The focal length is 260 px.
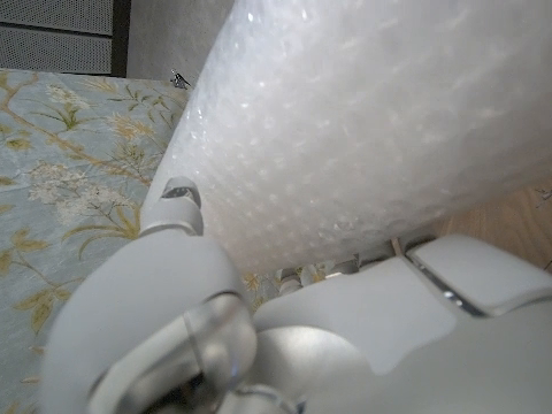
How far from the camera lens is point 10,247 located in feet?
1.23

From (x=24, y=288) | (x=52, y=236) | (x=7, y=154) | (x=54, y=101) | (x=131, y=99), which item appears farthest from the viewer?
(x=131, y=99)

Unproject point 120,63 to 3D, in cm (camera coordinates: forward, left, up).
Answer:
(151.2, 85.3, 72.7)

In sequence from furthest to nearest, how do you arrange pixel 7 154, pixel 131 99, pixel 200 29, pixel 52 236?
1. pixel 200 29
2. pixel 131 99
3. pixel 7 154
4. pixel 52 236

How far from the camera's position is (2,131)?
49.1 centimetres

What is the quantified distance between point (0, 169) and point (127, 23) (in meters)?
1.33

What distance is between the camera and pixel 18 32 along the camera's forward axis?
1172 millimetres

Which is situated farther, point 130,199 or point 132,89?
point 132,89

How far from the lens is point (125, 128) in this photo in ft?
2.15

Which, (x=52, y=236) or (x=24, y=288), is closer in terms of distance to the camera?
(x=24, y=288)

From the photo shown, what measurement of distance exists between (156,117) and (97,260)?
45.6cm

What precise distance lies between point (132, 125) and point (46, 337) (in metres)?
0.48

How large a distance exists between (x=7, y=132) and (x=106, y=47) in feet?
3.91

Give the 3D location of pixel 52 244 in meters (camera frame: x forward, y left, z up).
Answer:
(0.405, 0.328, -0.051)

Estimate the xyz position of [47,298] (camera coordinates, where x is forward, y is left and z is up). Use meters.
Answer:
(0.365, 0.302, -0.113)

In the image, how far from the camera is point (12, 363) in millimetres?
315

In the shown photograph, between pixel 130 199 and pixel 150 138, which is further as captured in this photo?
pixel 150 138

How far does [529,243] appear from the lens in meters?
0.22

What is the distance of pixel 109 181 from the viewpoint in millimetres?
528

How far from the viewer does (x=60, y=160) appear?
0.50 metres

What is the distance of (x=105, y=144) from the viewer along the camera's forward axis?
0.58 metres

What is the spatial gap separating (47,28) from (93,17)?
7.59 inches

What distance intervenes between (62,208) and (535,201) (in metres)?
0.66
